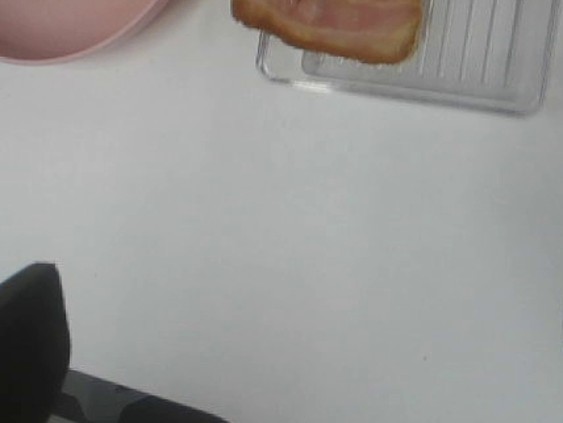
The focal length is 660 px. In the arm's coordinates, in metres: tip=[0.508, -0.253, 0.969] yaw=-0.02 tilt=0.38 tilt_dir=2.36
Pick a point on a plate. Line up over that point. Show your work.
Plate: at (5, 13)
Where the gripper would land: (419, 143)
Offset right in the image ≈ -0.254 m
Offset up in the image ≈ 0.069 m
Image right, in the arm's axes = (cos(yaw), sin(yaw)) = (cos(-0.02), sin(-0.02)) = (1.000, -0.020)
Image up, in the arm's axes = (-sin(yaw), cos(yaw)) = (0.020, 1.000)
Move = offset right * image right + offset up * image up = -0.254 * (1.000, -0.020) + 0.069 * (0.020, 1.000) = (-0.253, 0.074) m
Target = tip + move = (0.508, -0.253) + (-0.253, 0.074) = (0.255, -0.179) m
Distance to move = sqrt((-0.253)^2 + 0.074^2) = 0.264 m
Lined up already (within 0.02 m)? 0.264 >= 0.02, so no
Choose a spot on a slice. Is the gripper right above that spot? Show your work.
Slice: at (333, 12)
Where the gripper would land: (419, 143)
Offset right in the image ≈ -0.045 m
Offset up in the image ≈ 0.068 m
Image right, in the arm's axes = (cos(yaw), sin(yaw)) = (cos(-0.02), sin(-0.02)) = (1.000, -0.020)
Image up, in the arm's axes = (-sin(yaw), cos(yaw)) = (0.020, 1.000)
Move = offset right * image right + offset up * image up = -0.045 * (1.000, -0.020) + 0.068 * (0.020, 1.000) = (-0.044, 0.069) m
Target = tip + move = (0.508, -0.253) + (-0.044, 0.069) = (0.464, -0.184) m
Distance to move = sqrt((-0.044)^2 + 0.069^2) = 0.082 m
Lined up (within 0.02 m)? 0.082 >= 0.02, so no
